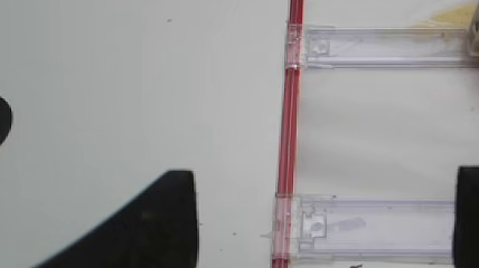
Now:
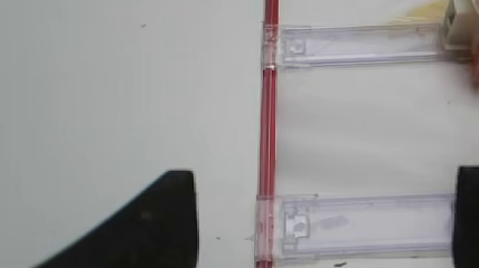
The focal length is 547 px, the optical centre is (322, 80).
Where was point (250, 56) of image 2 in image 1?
[273, 54]
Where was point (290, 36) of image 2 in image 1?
[314, 36]
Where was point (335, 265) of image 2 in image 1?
[351, 267]
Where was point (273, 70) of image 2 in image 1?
[296, 70]
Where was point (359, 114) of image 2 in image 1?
[380, 117]
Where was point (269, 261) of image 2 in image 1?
[285, 260]
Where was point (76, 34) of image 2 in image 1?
[104, 25]
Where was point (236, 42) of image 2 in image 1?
[260, 40]
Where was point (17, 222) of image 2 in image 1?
[40, 208]
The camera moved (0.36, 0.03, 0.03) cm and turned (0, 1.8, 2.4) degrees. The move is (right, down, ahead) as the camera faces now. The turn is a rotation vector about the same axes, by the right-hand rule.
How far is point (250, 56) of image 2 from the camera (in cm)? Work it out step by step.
Same point in image 1: (273, 54)
Lens distortion: small
With the camera's turn undone = (273, 54) rotated by (0, -1.8, -2.4) degrees = (255, 56)
Parallax in x = 255 − 250 = 5 px, too small to triangulate
Estimated depth ≈ 40.4 cm
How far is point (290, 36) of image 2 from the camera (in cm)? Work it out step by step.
Same point in image 1: (314, 36)
Lens distortion: small
With the camera's turn undone = (314, 36) rotated by (0, -1.8, -2.4) degrees = (295, 37)
Parallax in x = 295 − 290 = 5 px, too small to triangulate
Estimated depth ≈ 41.4 cm
